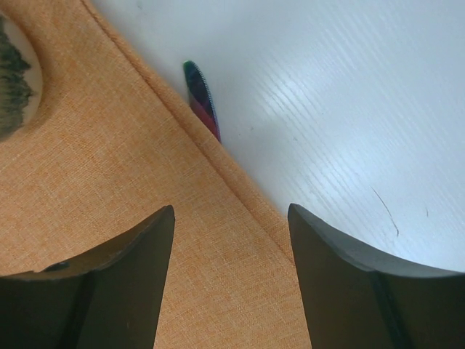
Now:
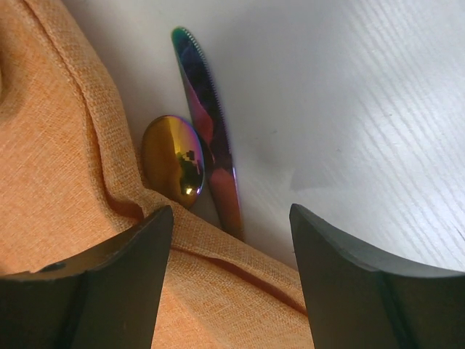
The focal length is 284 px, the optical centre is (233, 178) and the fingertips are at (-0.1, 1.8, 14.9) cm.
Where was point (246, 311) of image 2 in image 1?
[243, 277]
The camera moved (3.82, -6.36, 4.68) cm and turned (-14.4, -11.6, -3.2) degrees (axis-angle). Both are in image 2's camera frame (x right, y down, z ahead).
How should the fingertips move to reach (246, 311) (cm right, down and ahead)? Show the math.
In image 1: (243, 277)
Lens distortion: small
Corrected for the turn = (243, 277) rotated by (14.4, 11.6, 3.2) degrees = (296, 205)
Disparity in y = 205 − 311 = -106 px
Pixels from centre = 205 − 178 = 27 px
Depth = (focal length × move down − pixels from centre × move ahead) ÷ disparity = (284 × (-6.36) − 27 × 4.68) ÷ (-106) = (-1806.24 − 126.36) ÷ (-106) = -1932.6 ÷ (-106) = 18.2 cm
Right of the camera = (x − centre x) × depth ÷ focal length = (246 − 233) × 18.2 ÷ 284 = 0.8 cm
Down from the camera = (y − centre y) × depth ÷ focal length = (311 − 178) × 18.2 ÷ 284 = 8.5 cm
Offset = (right, down, depth) − fingertips = (0.8, 8.5, 18.2) − (-0.1, 1.8, 14.9) = (0.9, 6.7, 3.3) cm
Would the fingertips close on that exact spot? no
